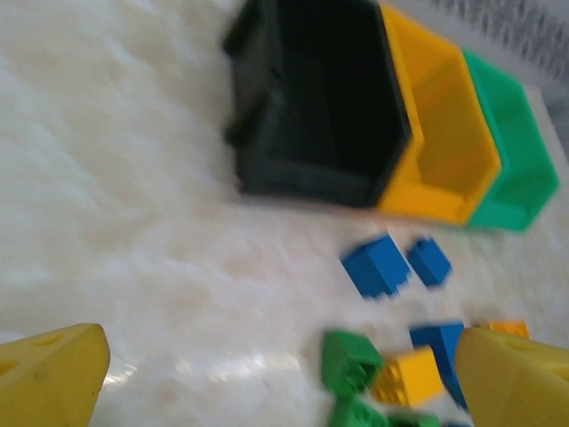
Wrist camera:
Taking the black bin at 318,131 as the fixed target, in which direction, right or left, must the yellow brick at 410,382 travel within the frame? Left
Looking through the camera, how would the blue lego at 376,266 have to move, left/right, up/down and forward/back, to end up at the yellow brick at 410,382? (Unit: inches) 0.7 inches to the right, 3.0 inches down, 0.9 inches back
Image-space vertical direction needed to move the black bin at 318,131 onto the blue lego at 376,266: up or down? Down
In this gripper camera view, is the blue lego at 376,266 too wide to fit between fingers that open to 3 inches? No
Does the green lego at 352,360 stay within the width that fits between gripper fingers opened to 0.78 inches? No
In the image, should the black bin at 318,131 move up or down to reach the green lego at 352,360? Down
